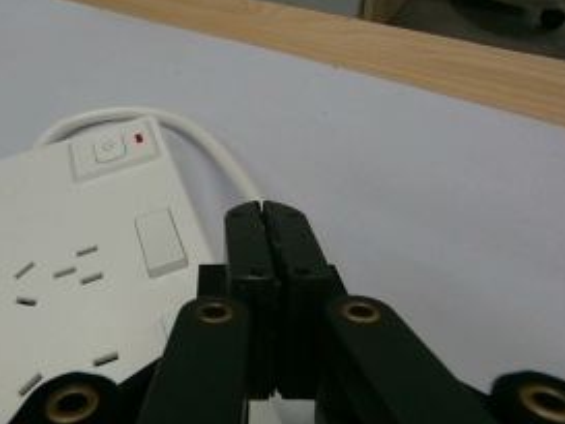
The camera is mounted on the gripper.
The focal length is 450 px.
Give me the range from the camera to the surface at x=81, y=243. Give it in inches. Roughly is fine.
approx. 6 in
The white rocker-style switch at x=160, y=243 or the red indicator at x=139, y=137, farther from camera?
the red indicator
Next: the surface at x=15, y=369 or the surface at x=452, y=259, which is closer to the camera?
the surface at x=15, y=369
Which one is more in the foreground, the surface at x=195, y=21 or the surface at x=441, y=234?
the surface at x=441, y=234
